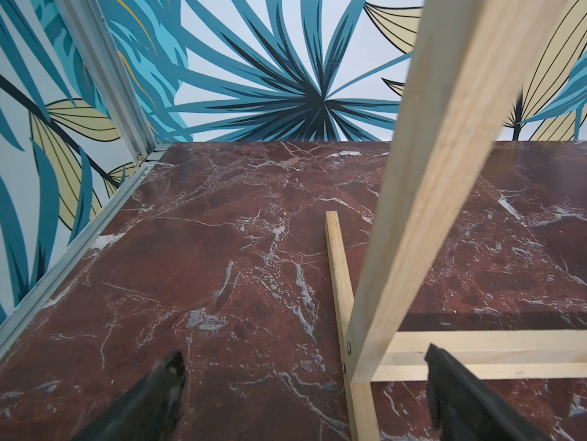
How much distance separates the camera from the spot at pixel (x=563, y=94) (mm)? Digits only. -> 379
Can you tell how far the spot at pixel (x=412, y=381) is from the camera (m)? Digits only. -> 0.164
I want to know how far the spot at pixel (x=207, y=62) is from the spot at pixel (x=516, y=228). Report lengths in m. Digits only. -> 0.453
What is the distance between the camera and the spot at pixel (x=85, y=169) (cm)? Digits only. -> 36.0
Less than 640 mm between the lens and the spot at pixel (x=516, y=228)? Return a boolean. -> True
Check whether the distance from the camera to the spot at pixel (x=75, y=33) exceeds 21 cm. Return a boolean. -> True
